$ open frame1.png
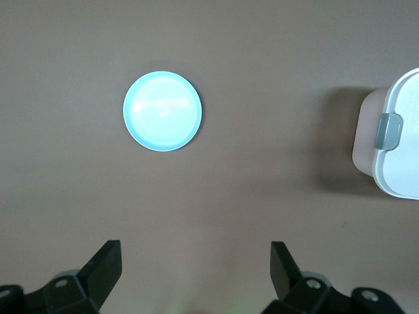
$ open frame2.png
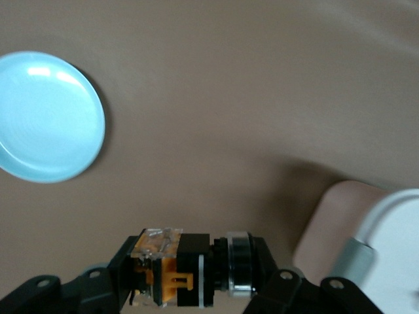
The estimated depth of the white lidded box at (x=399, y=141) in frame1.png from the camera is 44.9 centimetres.
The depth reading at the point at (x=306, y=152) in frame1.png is 61.7 centimetres.
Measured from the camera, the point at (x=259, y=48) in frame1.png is 58.3 centimetres away.
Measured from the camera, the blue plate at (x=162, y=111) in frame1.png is 60.7 centimetres away.
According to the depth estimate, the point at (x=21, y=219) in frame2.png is 40.7 centimetres from the camera.
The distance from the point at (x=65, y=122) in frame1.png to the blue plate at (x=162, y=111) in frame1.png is 24.4 centimetres.
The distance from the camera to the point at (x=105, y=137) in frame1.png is 62.5 centimetres.
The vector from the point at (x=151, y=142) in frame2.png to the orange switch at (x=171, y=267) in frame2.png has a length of 29.7 centimetres.
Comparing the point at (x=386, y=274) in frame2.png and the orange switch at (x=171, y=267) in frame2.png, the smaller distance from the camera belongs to the orange switch at (x=171, y=267) in frame2.png.
